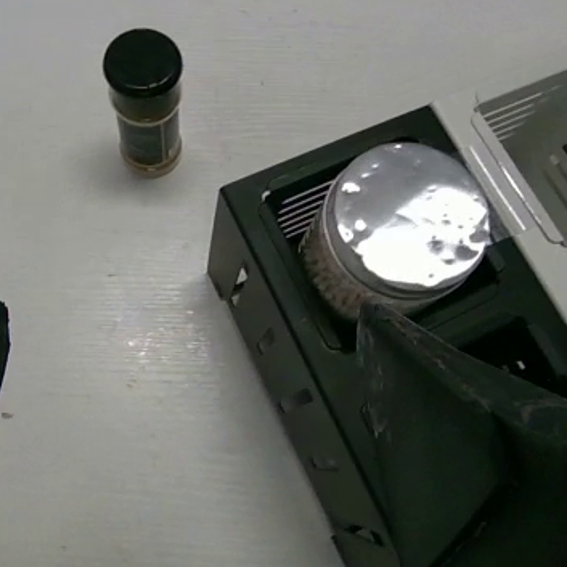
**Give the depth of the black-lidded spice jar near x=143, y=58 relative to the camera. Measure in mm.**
322 millimeters

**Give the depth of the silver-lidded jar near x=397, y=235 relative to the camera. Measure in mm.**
220 millimeters

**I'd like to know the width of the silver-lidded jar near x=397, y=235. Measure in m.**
0.072 meters

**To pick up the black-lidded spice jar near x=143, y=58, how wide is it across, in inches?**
1.4 inches

